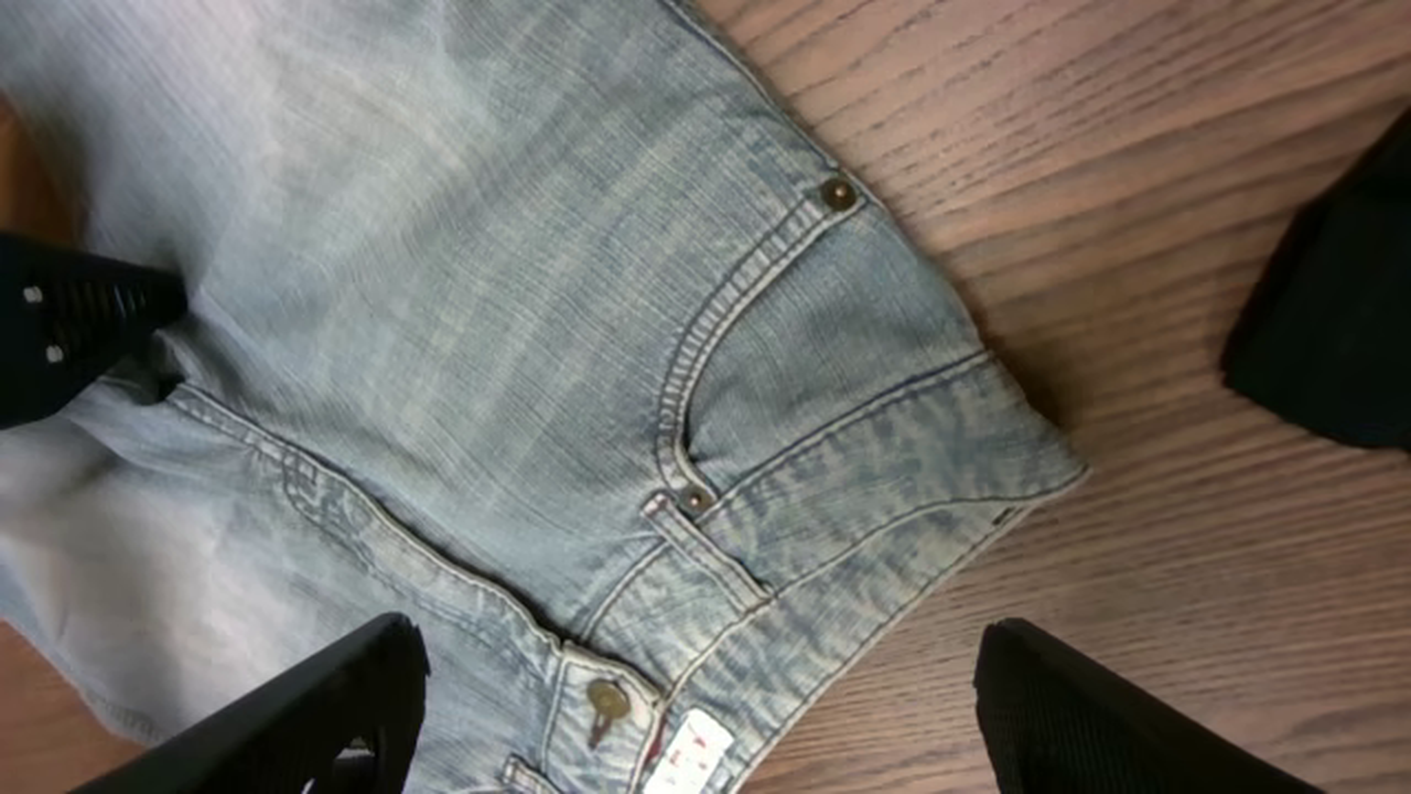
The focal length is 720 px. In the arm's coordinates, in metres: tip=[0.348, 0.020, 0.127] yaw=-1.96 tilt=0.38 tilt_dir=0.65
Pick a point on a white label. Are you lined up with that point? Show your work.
White label: pixel (702, 739)
Spot straight below the gripper: (842, 413)
Error right in the image ~ -0.043 m
Error up in the image ~ -0.127 m
Image right, in the arm's axes = (cos(yaw), sin(yaw)) = (cos(-1.96), sin(-1.96)) = (-0.379, -0.925)
Image up, in the arm's axes = (-sin(yaw), cos(yaw)) = (0.925, -0.379)
Move = error right * image right + error up * image up = -0.043 * (-0.379, -0.925) + (-0.127) * (0.925, -0.379) = (-0.101, 0.088) m
New position = tip + move = (0.348, 0.020) + (-0.101, 0.088) = (0.247, 0.108) m
Length of the move = sqrt((-0.101)**2 + 0.088**2) = 0.134 m
Lined up (within 0.02 m)? 0.134 >= 0.02, so no
